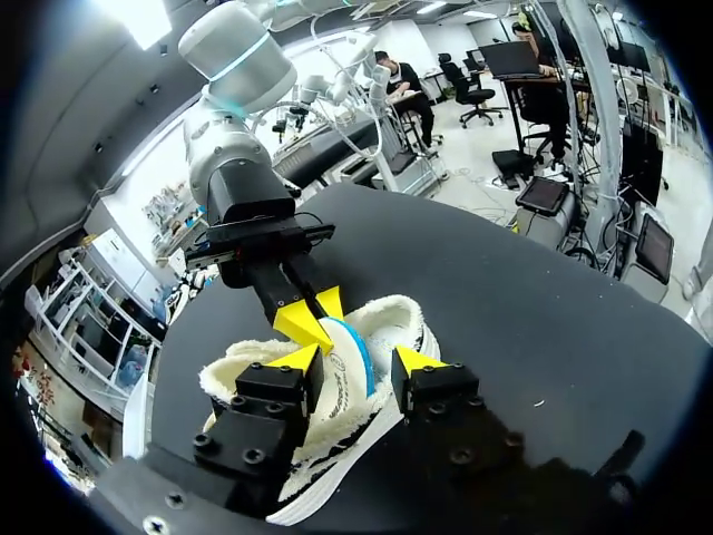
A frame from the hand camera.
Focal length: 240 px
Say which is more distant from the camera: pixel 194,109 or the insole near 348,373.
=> Probably pixel 194,109.
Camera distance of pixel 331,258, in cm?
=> Approximately 33.8 cm.
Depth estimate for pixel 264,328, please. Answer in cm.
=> Estimated at 29.7 cm.
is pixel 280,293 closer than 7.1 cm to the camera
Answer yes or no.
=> no
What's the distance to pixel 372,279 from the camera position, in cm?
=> About 26.8 cm.
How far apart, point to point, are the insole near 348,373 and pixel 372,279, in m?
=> About 0.155 m.
